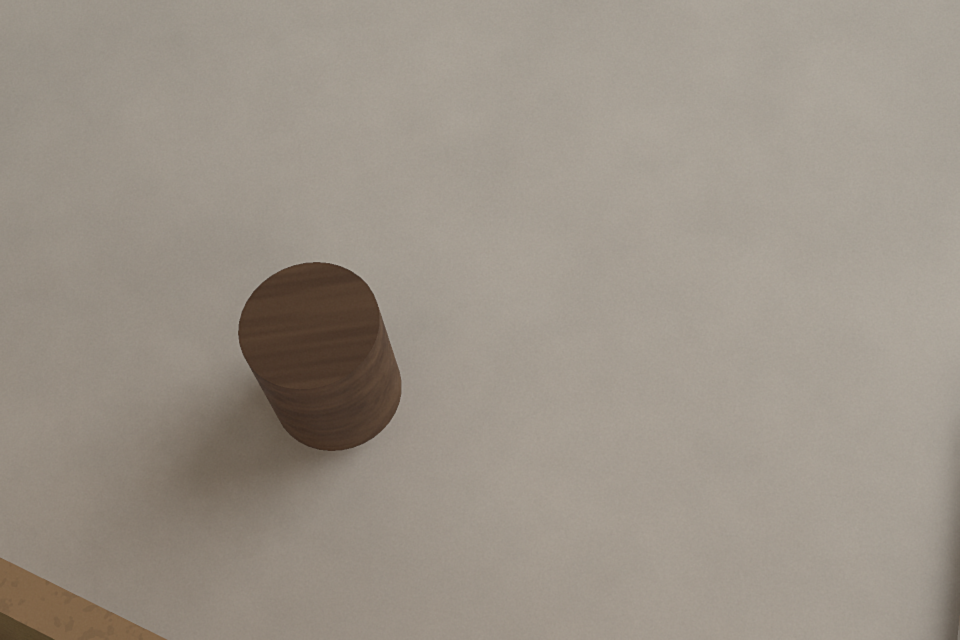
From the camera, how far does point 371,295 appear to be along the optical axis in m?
0.364

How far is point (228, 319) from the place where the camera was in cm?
41.5

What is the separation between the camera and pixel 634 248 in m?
0.414

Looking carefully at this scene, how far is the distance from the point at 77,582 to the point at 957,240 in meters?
0.283

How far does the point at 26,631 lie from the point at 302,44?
0.955 ft

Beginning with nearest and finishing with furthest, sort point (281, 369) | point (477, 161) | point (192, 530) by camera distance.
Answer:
point (281, 369), point (192, 530), point (477, 161)

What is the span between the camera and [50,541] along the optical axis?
1.264 ft

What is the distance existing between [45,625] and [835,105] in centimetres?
32.0

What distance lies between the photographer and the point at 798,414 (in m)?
0.384

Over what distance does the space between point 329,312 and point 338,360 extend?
1.5 cm

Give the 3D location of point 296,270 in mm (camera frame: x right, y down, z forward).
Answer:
(-52, -14, 369)

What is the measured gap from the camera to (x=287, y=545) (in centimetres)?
37.8

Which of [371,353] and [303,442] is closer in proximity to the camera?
[371,353]

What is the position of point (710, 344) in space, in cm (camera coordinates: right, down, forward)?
(6.9, 0.7, 39.6)

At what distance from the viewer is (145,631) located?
0.195m

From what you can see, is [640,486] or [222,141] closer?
[640,486]

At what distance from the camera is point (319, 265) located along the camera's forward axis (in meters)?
0.370
